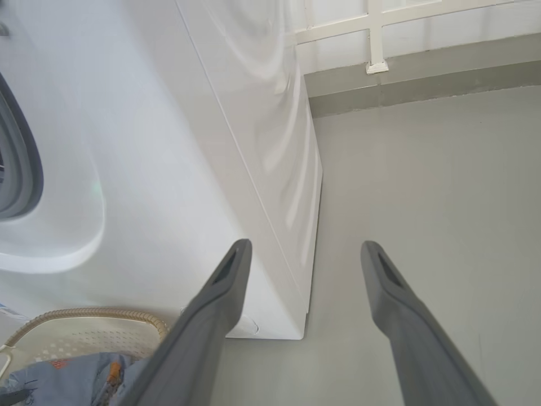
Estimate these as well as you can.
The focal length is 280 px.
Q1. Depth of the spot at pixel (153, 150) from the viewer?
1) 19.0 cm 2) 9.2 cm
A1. 1

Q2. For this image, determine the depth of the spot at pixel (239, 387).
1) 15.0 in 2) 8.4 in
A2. 1

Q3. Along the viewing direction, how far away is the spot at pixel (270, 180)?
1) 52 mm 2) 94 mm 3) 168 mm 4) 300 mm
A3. 4

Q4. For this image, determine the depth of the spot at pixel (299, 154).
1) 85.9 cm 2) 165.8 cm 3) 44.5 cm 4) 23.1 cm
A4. 3

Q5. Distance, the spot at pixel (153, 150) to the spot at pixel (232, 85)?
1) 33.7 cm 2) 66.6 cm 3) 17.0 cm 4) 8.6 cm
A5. 4

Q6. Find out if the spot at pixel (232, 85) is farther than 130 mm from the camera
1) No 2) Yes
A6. 2

